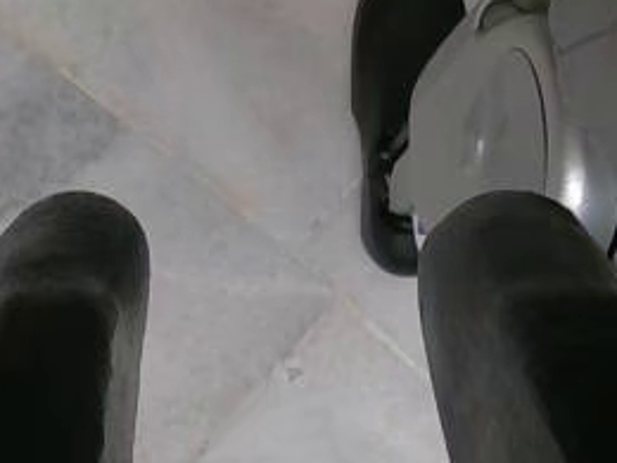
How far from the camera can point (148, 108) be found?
591 mm

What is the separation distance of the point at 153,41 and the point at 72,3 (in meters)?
0.06

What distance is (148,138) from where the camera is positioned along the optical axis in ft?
1.95

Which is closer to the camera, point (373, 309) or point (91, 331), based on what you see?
point (91, 331)

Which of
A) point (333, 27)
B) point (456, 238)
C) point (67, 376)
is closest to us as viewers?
point (67, 376)

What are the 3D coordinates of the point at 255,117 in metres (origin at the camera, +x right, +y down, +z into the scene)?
(-0.034, -0.071, 0.592)

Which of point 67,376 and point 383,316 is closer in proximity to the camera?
point 67,376

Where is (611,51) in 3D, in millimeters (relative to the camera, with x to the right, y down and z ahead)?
(63, -38, 205)

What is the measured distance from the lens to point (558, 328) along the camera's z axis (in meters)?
0.08

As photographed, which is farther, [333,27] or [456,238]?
[333,27]

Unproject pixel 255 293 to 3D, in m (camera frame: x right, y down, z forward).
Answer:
(-0.035, 0.039, 0.619)

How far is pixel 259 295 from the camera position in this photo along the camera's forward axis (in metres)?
0.62

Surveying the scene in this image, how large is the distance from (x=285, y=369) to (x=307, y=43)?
8.30 inches

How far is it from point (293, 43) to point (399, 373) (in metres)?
0.22

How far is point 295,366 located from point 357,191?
0.12m

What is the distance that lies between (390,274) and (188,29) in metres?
0.20

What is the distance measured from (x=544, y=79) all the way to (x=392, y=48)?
0.32 m

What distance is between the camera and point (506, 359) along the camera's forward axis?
0.08 meters

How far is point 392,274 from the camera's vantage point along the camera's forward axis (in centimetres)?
61.6

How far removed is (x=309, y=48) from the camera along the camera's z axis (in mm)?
584

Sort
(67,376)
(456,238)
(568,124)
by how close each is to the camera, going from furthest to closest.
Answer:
(568,124) → (456,238) → (67,376)

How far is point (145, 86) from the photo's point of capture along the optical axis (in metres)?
0.59

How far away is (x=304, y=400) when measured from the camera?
0.64m
